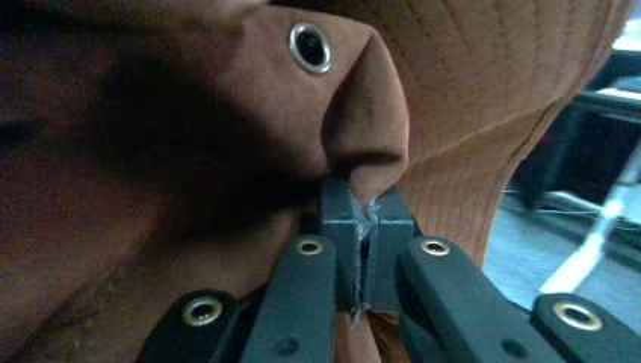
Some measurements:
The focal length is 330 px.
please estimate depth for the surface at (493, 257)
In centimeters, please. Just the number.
140.9
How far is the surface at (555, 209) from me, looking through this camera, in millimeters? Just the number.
1720
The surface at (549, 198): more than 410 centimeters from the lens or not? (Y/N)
N.
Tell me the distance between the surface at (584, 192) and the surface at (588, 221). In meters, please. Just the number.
0.149
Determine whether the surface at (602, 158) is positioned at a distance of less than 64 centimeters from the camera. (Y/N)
N.
